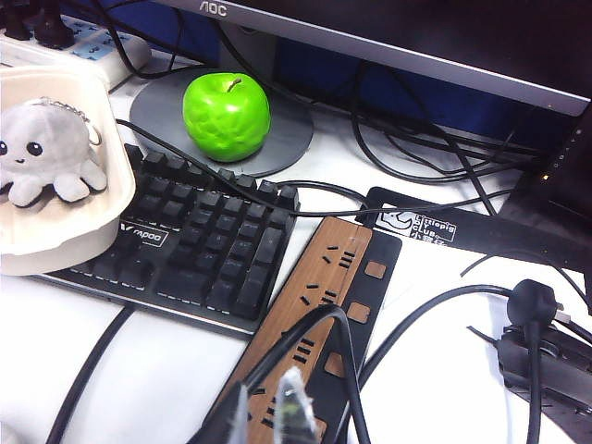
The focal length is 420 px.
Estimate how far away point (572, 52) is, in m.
0.309
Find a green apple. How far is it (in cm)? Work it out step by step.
Position in the image: (227, 115)
Opposite edges: (226, 72), (226, 162)
Span in pixels = 162 - 72 = 90 px
Actual span ≈ 8.2 cm
Depth = focal length × actual span / span in pixels = 420 × 8.2 / 90 = 38.3 cm
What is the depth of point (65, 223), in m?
0.299
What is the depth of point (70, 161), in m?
0.299
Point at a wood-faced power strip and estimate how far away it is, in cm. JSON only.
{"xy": [312, 275], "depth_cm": 31.2}
